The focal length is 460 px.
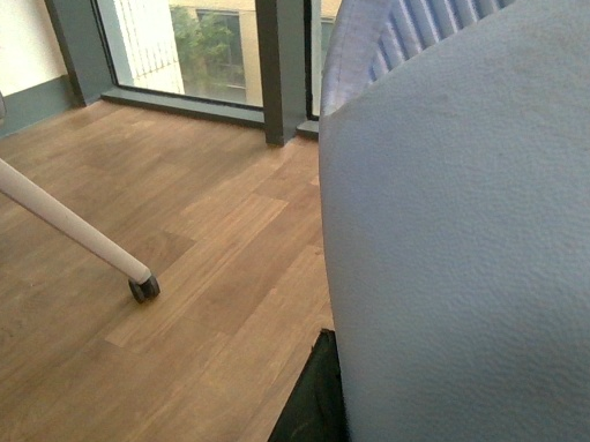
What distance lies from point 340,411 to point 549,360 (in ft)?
0.099

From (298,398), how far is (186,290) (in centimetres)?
82.4

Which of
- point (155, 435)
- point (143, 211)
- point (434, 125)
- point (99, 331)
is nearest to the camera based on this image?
point (434, 125)

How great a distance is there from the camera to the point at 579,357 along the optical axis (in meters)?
0.058

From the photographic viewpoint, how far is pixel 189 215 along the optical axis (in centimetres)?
107.7

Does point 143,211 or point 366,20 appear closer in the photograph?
point 366,20

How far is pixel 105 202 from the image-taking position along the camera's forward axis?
3.730ft

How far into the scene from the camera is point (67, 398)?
0.672m

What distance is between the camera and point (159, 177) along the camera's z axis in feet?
4.070

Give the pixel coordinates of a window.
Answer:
(214,32)

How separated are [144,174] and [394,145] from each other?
1.256 meters

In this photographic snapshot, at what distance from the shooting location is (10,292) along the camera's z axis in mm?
880

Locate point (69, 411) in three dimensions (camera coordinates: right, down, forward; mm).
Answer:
(-326, 276, 654)

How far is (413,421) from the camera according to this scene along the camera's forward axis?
65 mm

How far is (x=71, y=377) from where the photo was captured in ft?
2.308

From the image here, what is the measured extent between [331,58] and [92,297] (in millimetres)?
875

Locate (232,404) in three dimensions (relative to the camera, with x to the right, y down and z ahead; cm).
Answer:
(-8.9, 26.2, 64.4)

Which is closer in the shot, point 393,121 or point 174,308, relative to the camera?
point 393,121
